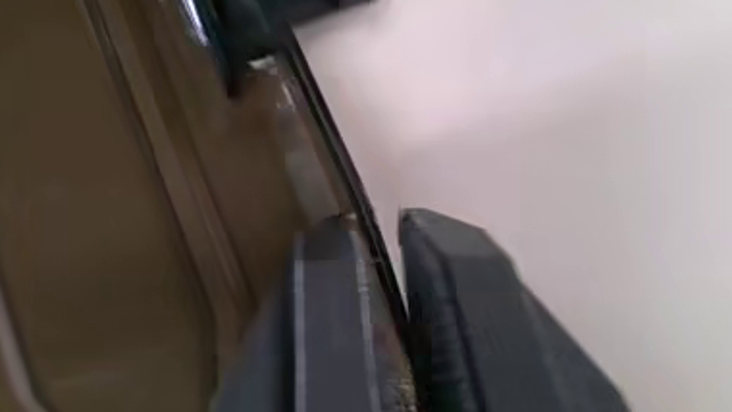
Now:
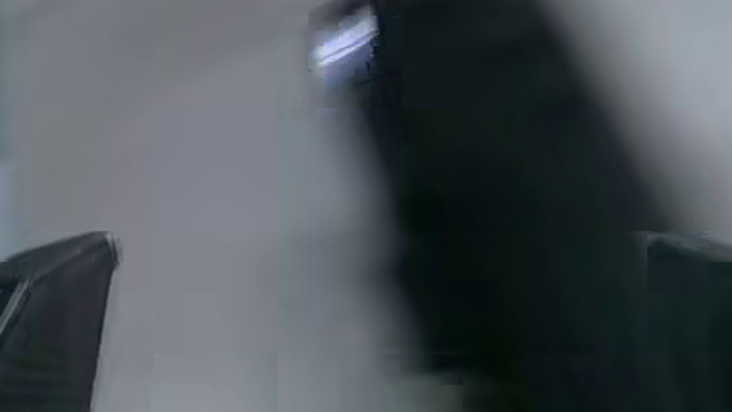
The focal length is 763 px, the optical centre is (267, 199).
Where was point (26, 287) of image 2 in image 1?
on the gripper
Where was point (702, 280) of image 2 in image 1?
on the gripper
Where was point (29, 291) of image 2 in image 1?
on the gripper
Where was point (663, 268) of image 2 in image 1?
on the gripper
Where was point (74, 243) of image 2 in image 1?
on the gripper
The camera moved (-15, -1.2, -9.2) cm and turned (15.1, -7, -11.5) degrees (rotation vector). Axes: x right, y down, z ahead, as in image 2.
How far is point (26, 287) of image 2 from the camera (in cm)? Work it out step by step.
Same point in image 1: it moves with the camera, so can't triangulate
Estimated depth ≈ 7.2 cm
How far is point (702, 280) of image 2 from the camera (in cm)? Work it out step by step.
Same point in image 1: it moves with the camera, so can't triangulate
Estimated depth ≈ 8.5 cm
